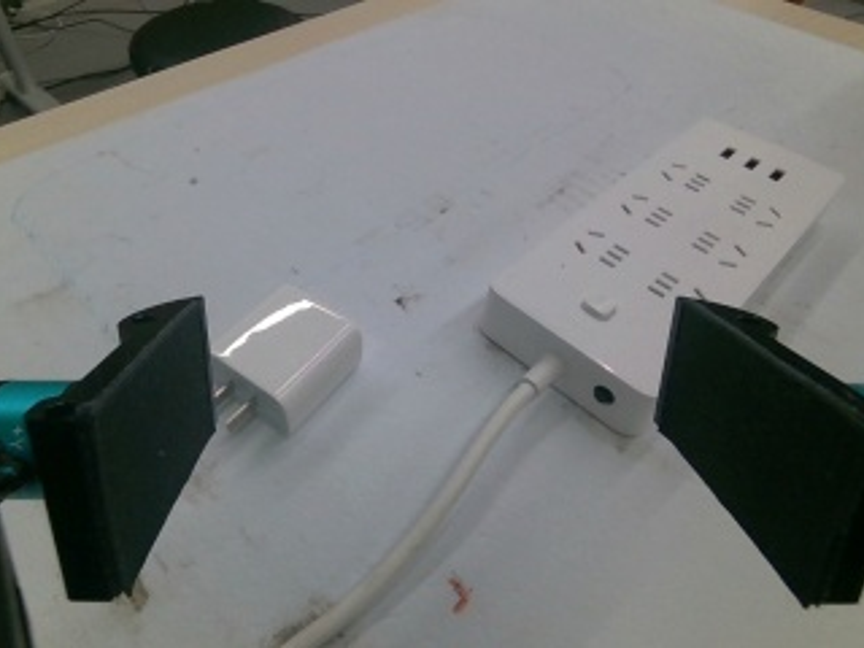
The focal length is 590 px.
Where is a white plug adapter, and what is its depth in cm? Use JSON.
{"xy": [284, 357], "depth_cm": 23.3}
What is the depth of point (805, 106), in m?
0.442
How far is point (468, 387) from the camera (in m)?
0.257
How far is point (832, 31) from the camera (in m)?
0.549
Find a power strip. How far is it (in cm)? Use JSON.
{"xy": [695, 225], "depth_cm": 28.8}
